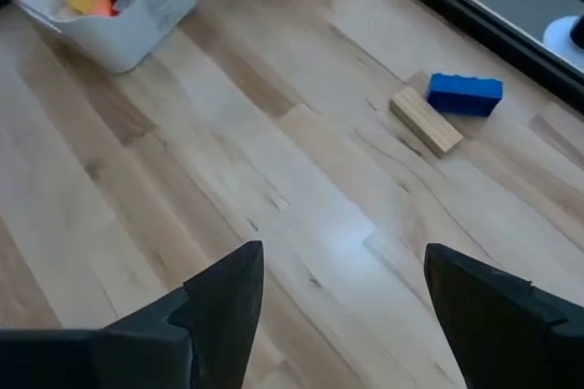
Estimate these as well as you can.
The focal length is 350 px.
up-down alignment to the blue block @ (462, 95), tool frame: up 3 centimeters
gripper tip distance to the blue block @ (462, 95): 27 centimeters
